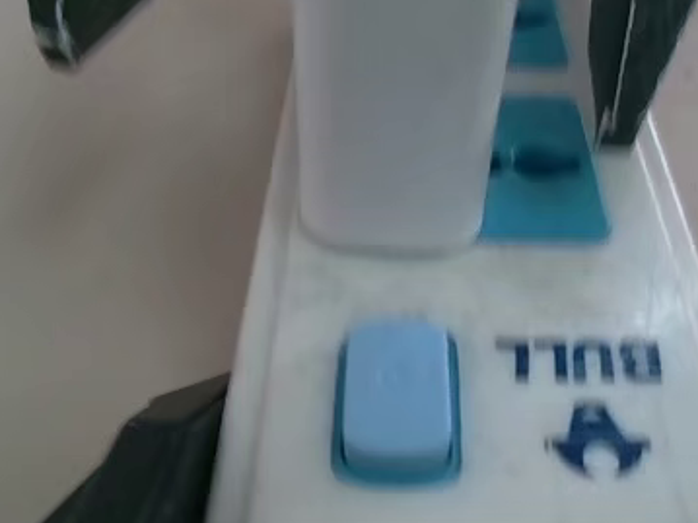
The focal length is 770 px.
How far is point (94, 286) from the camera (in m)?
0.132
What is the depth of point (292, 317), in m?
0.092
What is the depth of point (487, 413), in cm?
8.3
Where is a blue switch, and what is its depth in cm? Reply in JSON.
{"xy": [399, 420], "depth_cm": 7.9}
